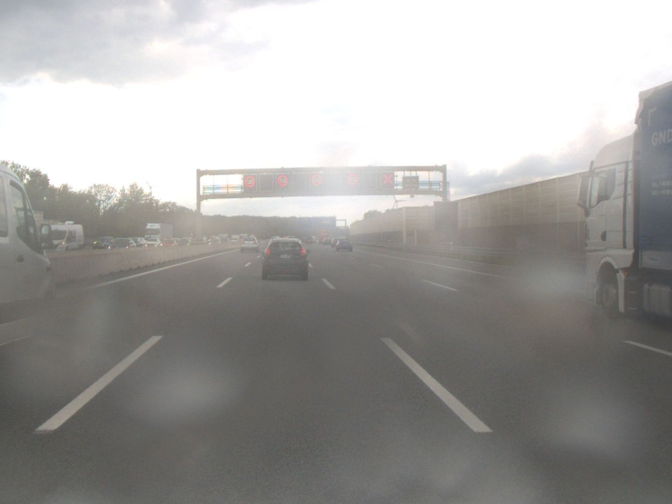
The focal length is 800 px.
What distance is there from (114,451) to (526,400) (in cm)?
396

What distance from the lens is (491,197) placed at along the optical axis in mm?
76476

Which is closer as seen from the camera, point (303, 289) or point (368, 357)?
point (368, 357)

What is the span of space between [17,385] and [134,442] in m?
2.78

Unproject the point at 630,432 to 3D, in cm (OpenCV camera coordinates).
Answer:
(237, 138, 666)

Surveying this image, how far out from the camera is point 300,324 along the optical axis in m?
14.1

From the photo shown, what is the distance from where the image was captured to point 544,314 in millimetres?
16713

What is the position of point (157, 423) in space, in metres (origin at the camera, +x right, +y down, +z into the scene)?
(-1.47, 1.35, 6.58)

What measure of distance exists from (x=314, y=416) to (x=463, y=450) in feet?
4.72

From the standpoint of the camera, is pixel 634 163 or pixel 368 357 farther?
pixel 634 163

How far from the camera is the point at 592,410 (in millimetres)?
7481

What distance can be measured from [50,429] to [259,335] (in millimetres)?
6360

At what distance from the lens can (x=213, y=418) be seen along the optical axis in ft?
22.3

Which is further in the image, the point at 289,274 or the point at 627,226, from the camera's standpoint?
the point at 289,274

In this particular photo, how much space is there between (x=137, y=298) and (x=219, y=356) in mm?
9650

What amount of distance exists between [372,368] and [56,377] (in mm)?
3637

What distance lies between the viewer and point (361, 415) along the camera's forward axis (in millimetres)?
7090

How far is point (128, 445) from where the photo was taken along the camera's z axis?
5989 mm

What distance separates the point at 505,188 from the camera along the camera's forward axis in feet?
232

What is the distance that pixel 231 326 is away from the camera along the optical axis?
14.1m

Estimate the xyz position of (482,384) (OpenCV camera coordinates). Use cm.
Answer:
(155, 134, 864)

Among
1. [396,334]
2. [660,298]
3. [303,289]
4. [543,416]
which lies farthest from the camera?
[303,289]

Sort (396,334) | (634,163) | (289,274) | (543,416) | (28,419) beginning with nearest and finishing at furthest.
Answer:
(28,419), (543,416), (396,334), (634,163), (289,274)
